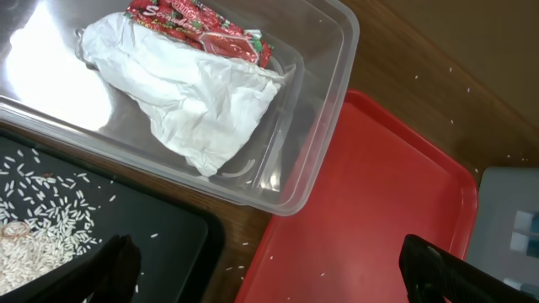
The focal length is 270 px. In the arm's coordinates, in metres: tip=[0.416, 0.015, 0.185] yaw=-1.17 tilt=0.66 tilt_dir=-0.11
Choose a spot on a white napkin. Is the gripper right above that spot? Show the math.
White napkin: at (202, 106)
Going straight down, the gripper lands at: (200, 204)
Offset right in the picture ≈ -0.005 m
Offset up in the picture ≈ 0.094 m
Picture right, in the arm's axes = (cos(yaw), sin(yaw)) = (cos(-1.17), sin(-1.17)) = (0.390, -0.921)
Picture up, in the arm's axes = (-sin(yaw), cos(yaw)) = (0.921, 0.390)
Move = offset right × picture right + offset up × picture up = -0.005 × (0.390, -0.921) + 0.094 × (0.921, 0.390) = (0.085, 0.041) m
New position = tip + move = (0.416, 0.015) + (0.085, 0.041) = (0.501, 0.056) m
Length of the move = √(0.085² + 0.041²) = 0.094 m
Lined up (within 0.02 m)? 0.094 ≥ 0.02, so no
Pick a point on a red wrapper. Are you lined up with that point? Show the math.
Red wrapper: at (198, 23)
Going straight down, the gripper lands at: (200, 204)
Offset right in the picture ≈ -0.011 m
Offset up in the picture ≈ 0.175 m
Picture right, in the arm's axes = (cos(yaw), sin(yaw)) = (cos(-1.17), sin(-1.17)) = (0.390, -0.921)
Picture up, in the arm's axes = (-sin(yaw), cos(yaw)) = (0.921, 0.390)
Move = offset right × picture right + offset up × picture up = -0.011 × (0.390, -0.921) + 0.175 × (0.921, 0.390) = (0.157, 0.078) m
New position = tip + move = (0.416, 0.015) + (0.157, 0.078) = (0.573, 0.093) m
Length of the move = √(0.157² + 0.078²) = 0.175 m
Lined up (within 0.02 m)? 0.175 ≥ 0.02, so no
